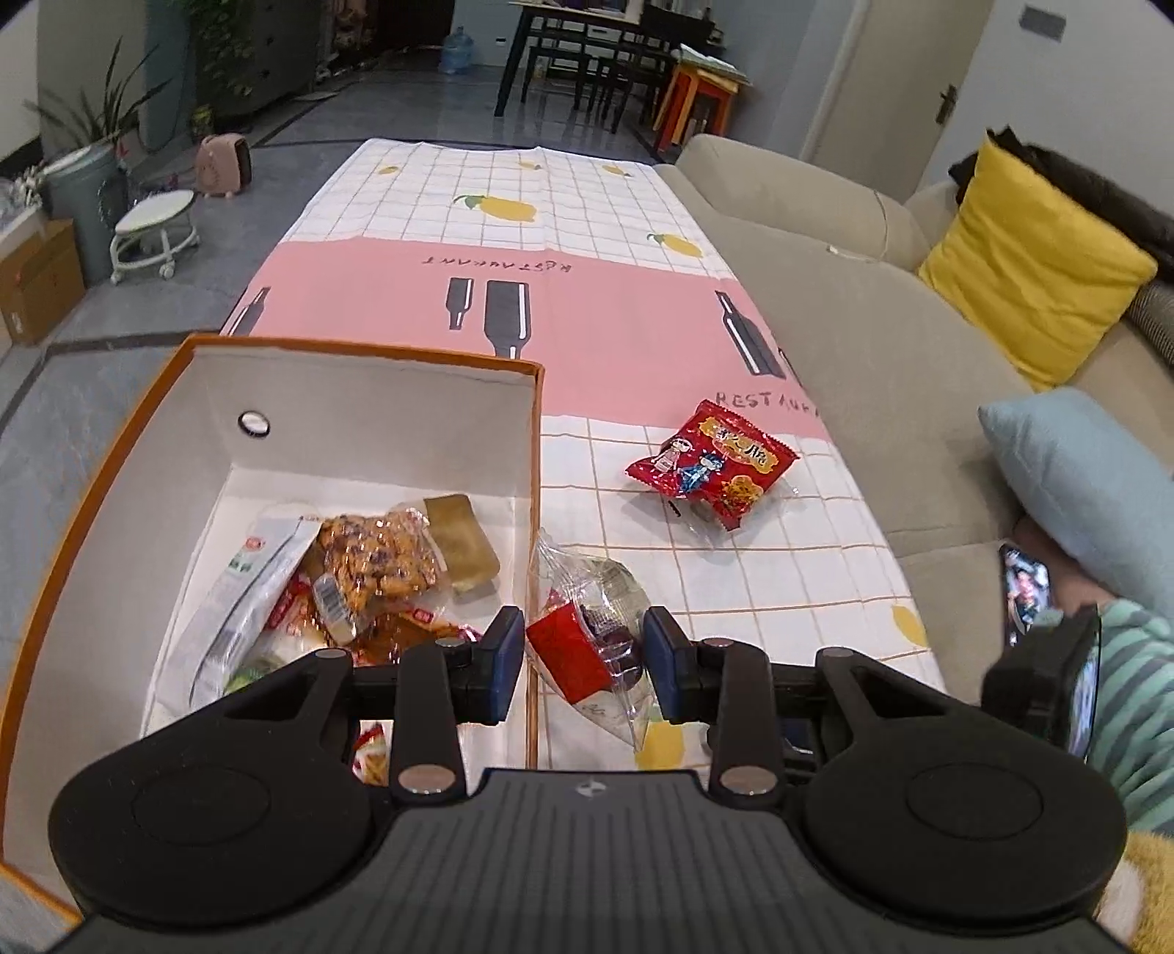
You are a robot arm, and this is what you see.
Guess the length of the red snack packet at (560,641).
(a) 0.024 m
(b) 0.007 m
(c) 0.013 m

(a) 0.024 m

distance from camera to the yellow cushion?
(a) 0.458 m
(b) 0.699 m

(b) 0.699 m

